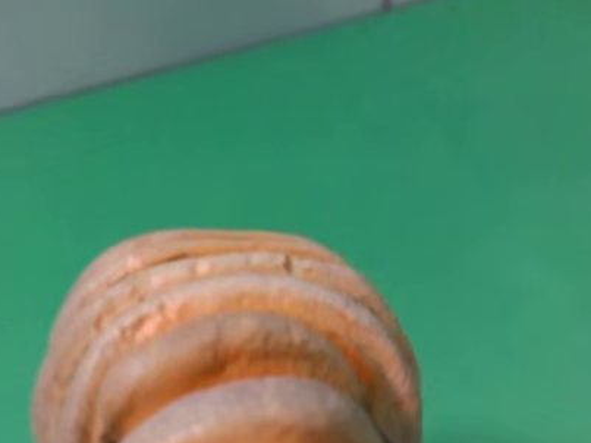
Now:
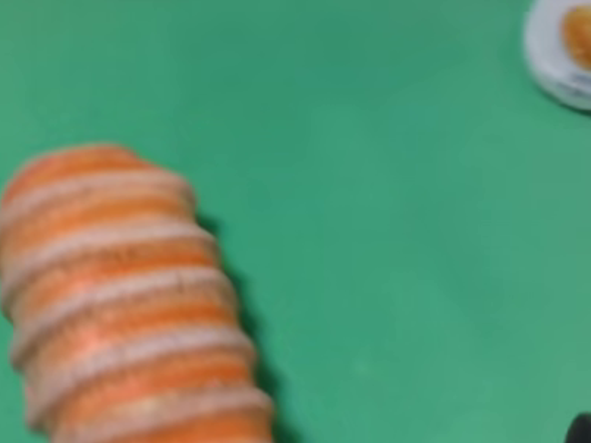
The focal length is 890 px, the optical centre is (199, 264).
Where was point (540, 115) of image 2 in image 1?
out of view
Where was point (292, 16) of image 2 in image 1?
[554, 125]
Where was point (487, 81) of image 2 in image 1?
out of view
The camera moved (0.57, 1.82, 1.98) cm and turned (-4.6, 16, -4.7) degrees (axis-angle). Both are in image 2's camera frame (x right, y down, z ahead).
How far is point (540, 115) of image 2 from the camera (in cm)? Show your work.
Match in image 1: out of view, so can't triangulate
Estimated depth ≈ 28.3 cm
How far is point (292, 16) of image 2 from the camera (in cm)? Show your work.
Match in image 1: (554, 125)
Lens distortion: small
With the camera's turn undone = (554, 125) rotated by (4.6, -16, 4.7) degrees = (304, 81)
Disparity in y = 81 - 16 = 65 px
Pixels from centre = 81 - 264 = -183 px
Depth = (focal length × move down - pixels from centre × move ahead) / disparity = (890 × 1.82 - (-183) × 1.98) / 65 = (1619.8 - (-362.34)) / 65 = 1982.14 / 65 = 30.5 cm
